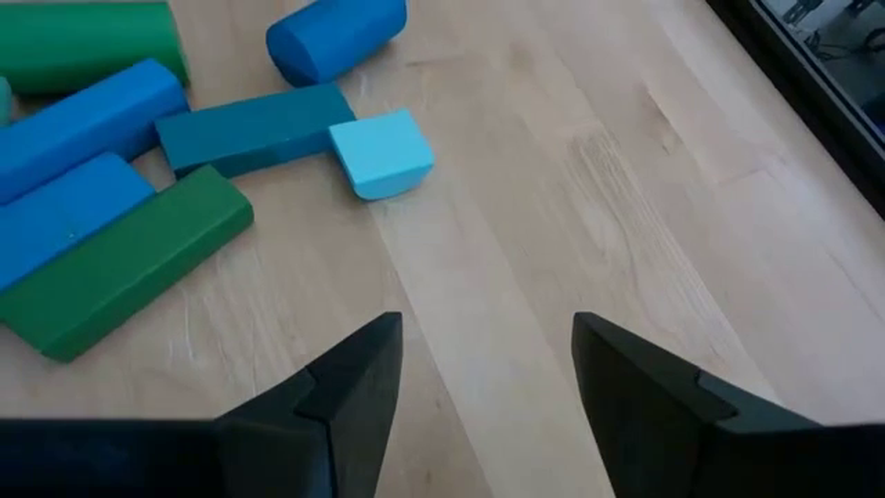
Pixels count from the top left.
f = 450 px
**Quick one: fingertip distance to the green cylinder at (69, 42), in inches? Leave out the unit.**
7.0

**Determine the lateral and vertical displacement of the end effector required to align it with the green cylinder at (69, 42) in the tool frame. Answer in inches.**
left: 5.7; up: 2.8

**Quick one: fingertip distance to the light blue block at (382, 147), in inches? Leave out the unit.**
4.0

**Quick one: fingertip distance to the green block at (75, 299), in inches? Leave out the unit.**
4.9

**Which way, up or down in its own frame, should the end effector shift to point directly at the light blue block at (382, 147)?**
up

